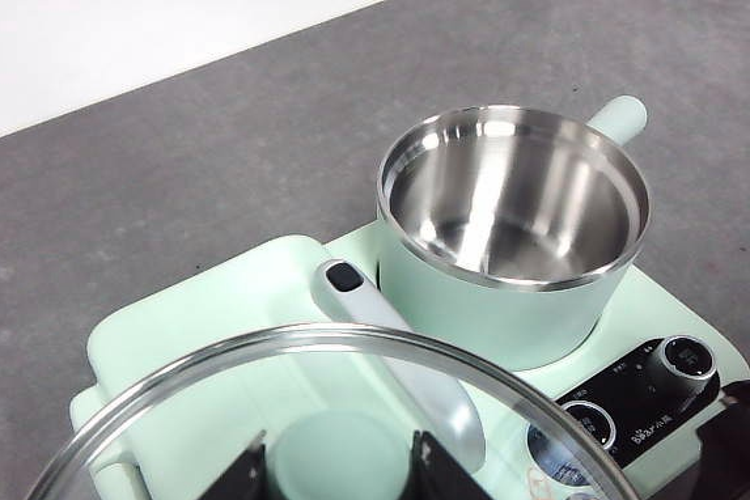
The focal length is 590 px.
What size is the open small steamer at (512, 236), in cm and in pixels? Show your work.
Actual span ~ 14.8 cm
Endpoints: (379, 246), (647, 227)
Apparent span = sqrt((647 - 379)**2 + (246 - 227)**2) = 269 px
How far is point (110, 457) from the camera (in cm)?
15.9
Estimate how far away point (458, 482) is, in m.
0.098
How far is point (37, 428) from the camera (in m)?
0.423
